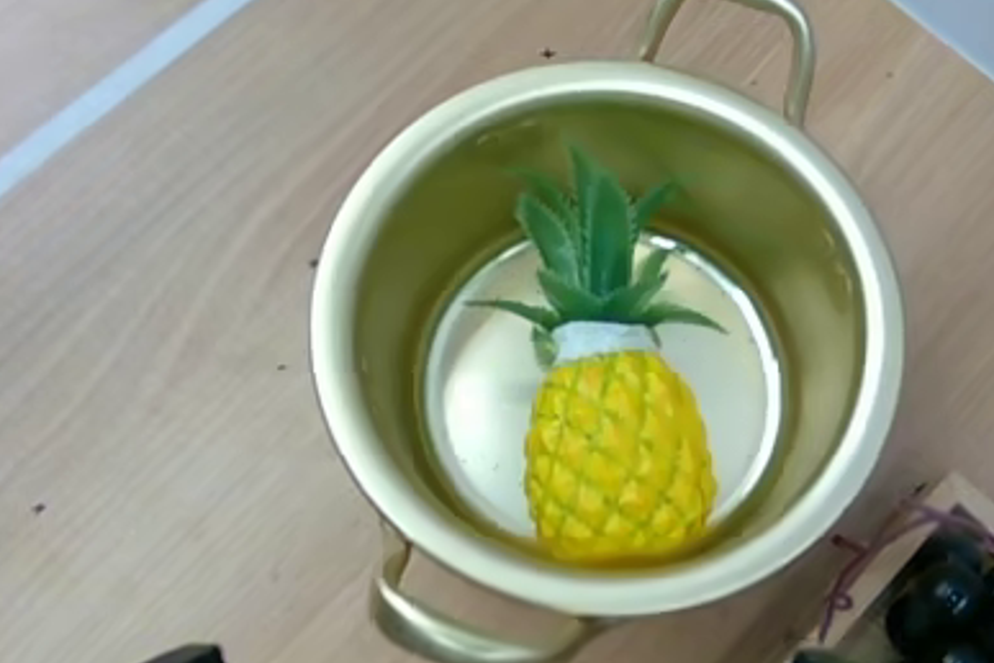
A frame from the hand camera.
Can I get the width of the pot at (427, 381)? Approximately 16.2 cm.
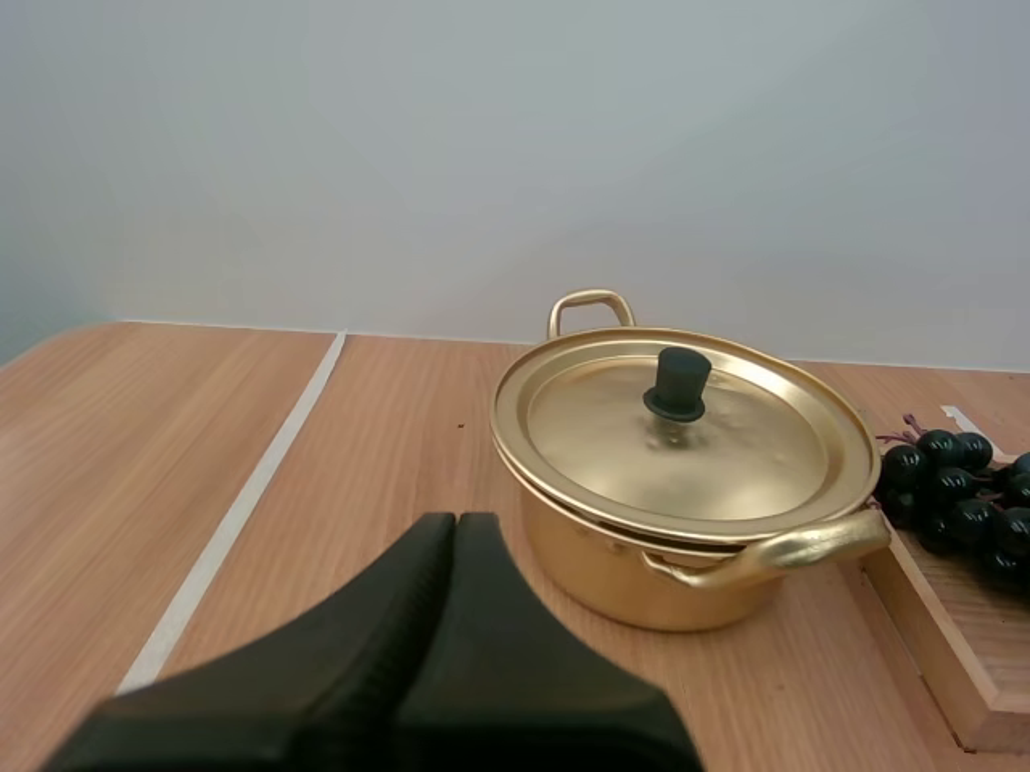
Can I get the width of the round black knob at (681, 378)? Approximately 2.1 cm.
